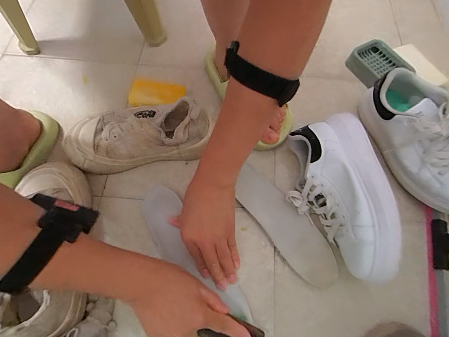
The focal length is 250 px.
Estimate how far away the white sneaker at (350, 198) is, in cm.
39.2
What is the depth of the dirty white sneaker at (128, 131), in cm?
43.3
